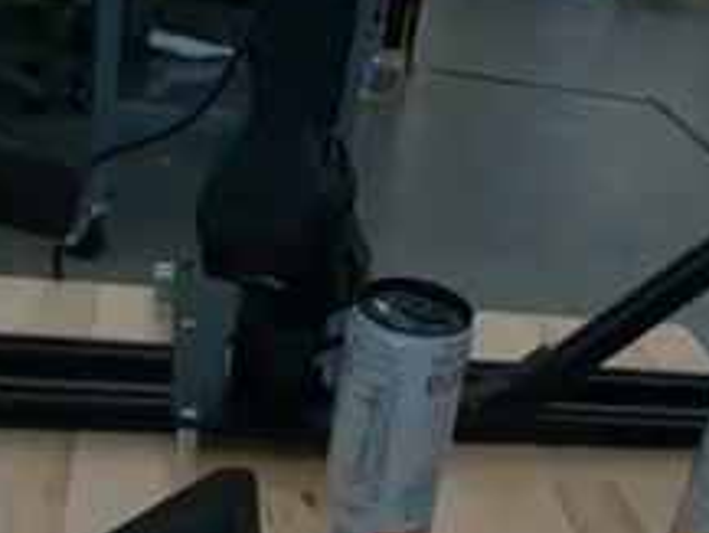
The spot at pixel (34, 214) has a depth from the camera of 281 millimetres.
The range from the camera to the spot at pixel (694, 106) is 4761 millimetres.
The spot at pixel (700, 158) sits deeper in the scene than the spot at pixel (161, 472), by 3638 millimetres.
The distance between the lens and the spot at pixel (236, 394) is 643 millimetres.
